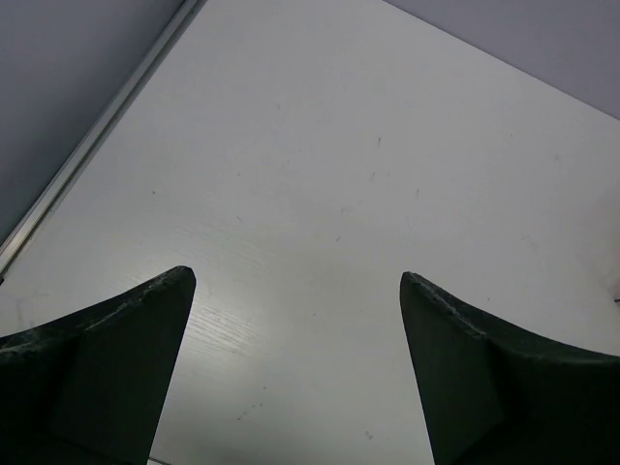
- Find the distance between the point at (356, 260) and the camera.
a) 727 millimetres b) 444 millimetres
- b
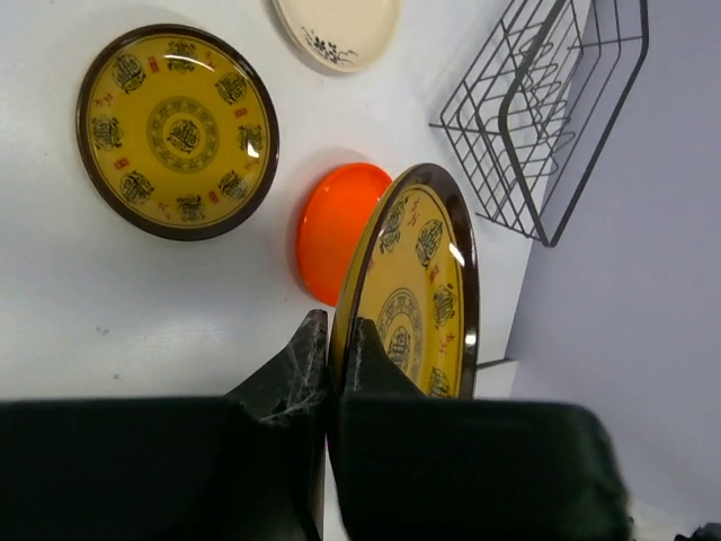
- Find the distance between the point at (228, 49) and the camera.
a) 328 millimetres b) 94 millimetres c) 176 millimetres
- a
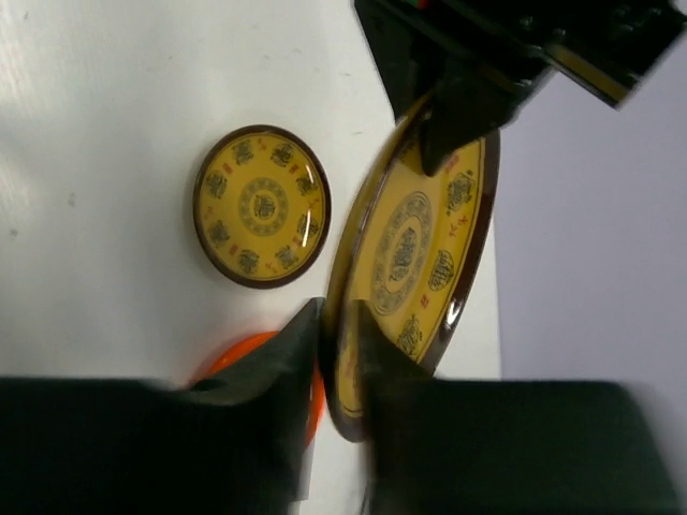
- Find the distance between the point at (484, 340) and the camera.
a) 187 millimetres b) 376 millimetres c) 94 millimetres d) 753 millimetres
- d
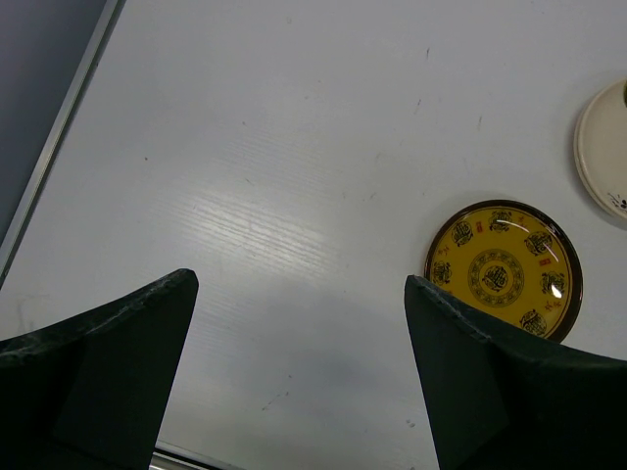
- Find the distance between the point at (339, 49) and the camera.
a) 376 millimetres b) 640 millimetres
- a
